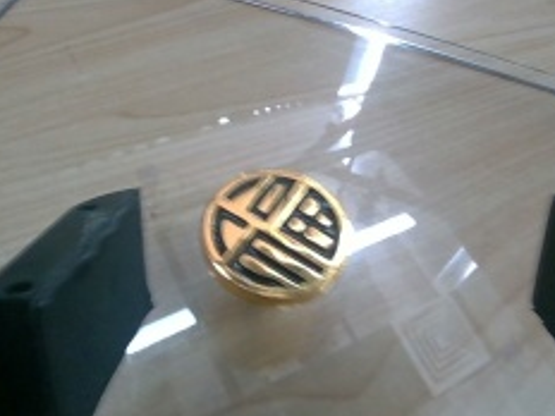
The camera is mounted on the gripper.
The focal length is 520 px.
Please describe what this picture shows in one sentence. The picture shows a round, gold-coloured knob with a black-recessed design on a clear, glossy surface over a pale wood-patterned background, with dark gripper fingers at the edges.
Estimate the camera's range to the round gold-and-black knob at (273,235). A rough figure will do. 4 inches
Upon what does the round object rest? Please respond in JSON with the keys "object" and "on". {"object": "round gold-and-black knob", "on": "clear, glossy surface"}
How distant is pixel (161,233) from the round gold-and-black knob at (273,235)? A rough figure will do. 2 inches
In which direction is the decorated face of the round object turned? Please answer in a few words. Facing upwards.
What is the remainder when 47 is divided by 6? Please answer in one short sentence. The remainder is 5.
